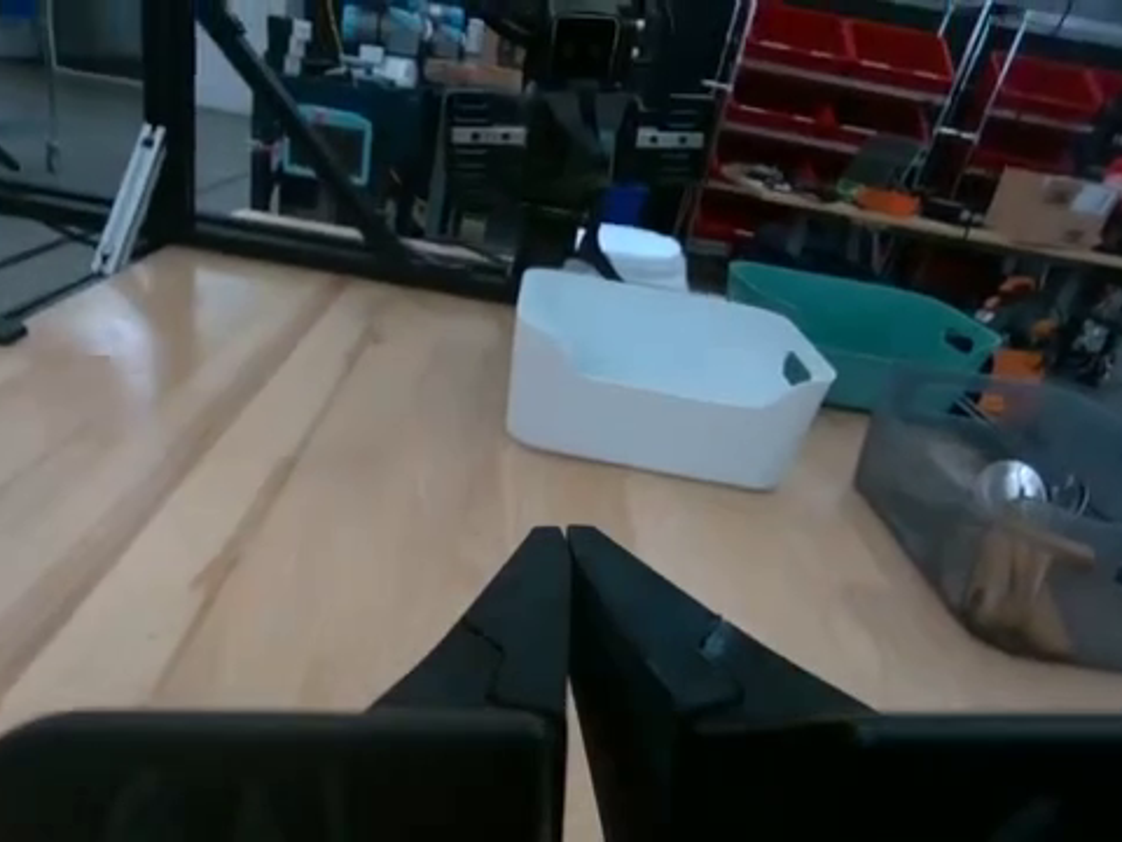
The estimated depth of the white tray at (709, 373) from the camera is 553 mm.
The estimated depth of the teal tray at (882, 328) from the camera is 715 mm.
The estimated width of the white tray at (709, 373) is 180 mm.
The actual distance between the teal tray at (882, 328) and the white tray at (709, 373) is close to 273 mm.
